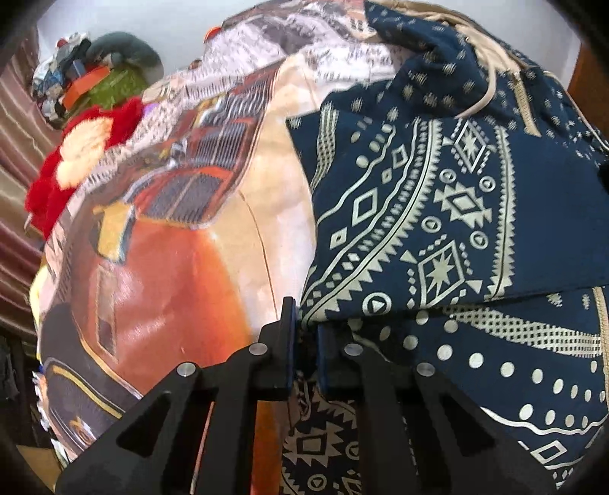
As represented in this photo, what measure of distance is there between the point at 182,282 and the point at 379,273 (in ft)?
0.34

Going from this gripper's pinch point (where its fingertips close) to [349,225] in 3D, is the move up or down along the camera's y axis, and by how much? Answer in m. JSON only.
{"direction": "up", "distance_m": 0.045}

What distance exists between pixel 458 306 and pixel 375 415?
91mm

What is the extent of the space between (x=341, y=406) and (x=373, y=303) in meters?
0.06

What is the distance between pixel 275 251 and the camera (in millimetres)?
147

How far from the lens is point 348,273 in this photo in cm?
10.2

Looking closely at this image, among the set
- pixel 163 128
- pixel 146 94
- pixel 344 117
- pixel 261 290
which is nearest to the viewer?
pixel 261 290

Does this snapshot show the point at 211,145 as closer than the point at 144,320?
No

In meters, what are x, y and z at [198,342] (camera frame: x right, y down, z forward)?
(-0.058, 0.052, 0.110)

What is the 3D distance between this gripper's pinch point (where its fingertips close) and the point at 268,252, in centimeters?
4.1

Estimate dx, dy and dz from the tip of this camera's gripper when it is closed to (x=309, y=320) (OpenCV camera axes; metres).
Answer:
(0.002, -0.003, -0.034)

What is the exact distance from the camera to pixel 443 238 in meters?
0.11

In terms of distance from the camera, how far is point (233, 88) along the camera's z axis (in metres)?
0.20

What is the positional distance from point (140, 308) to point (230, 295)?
54mm

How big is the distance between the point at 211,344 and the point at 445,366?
124mm

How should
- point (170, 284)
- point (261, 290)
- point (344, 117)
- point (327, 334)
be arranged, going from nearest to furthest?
point (327, 334)
point (170, 284)
point (261, 290)
point (344, 117)

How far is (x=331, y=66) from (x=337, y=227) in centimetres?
17.5

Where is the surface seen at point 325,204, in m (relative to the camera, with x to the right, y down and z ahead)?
(0.011, -0.022, 0.126)

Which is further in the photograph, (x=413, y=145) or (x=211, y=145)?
(x=211, y=145)

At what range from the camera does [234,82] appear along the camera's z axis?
215mm

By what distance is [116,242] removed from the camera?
0.10 meters

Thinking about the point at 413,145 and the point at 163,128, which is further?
the point at 163,128

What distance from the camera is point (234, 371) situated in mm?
63

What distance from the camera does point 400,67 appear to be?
0.16m

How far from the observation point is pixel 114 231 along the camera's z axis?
0.11m

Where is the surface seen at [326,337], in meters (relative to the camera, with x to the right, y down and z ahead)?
(0.008, 0.035, 0.085)

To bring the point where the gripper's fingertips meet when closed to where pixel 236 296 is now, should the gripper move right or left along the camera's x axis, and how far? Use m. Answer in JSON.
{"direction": "left", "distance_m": 0.039}
